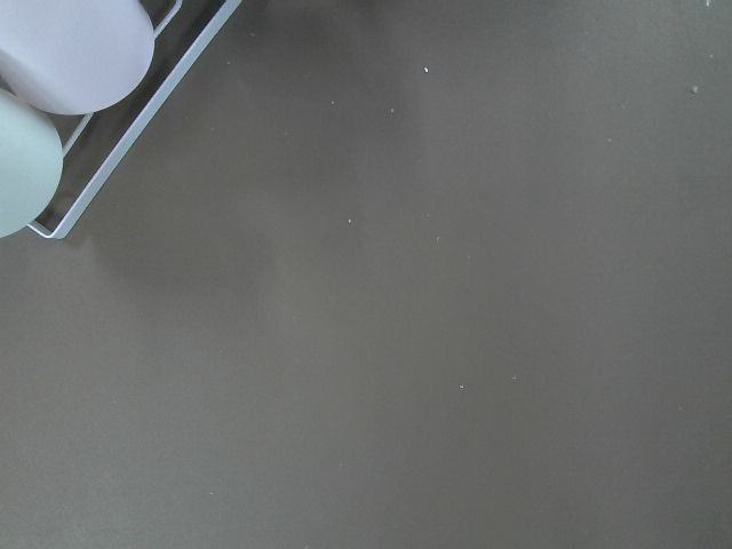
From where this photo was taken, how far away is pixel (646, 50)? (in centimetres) ~34.5 centimetres.
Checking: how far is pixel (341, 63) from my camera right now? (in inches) ~13.4 inches.
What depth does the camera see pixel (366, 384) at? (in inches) ~13.8 inches.
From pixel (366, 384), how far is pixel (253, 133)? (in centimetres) ~17.8 centimetres.
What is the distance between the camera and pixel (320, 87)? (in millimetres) ~339 millimetres.
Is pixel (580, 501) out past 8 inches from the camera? Yes.
